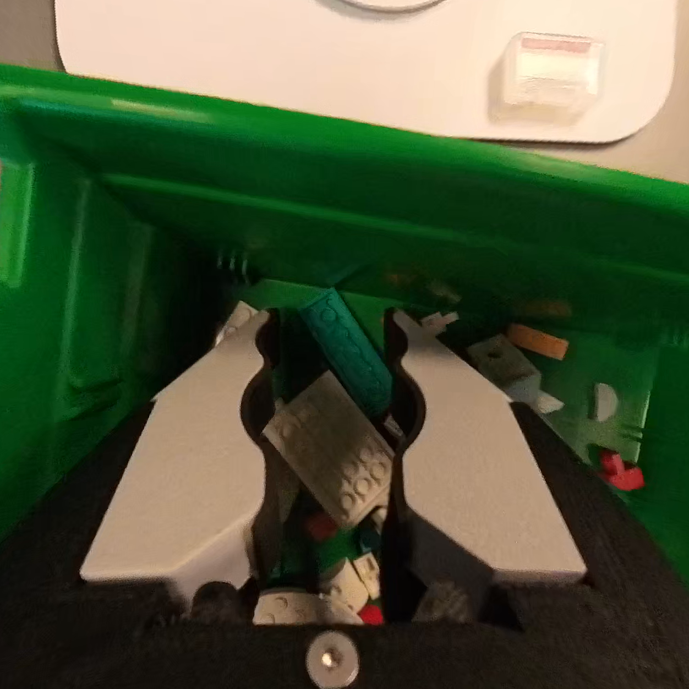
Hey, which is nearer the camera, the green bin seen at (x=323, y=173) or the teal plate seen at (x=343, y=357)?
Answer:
The green bin
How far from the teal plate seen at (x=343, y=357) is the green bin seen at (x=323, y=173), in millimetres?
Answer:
93 millimeters
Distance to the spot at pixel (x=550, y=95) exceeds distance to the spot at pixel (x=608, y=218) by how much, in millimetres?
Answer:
89 millimeters
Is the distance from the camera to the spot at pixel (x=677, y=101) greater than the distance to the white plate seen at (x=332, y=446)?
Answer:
Yes
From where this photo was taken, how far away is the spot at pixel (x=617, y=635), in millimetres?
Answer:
56 millimeters
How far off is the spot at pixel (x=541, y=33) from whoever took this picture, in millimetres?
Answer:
162 millimeters
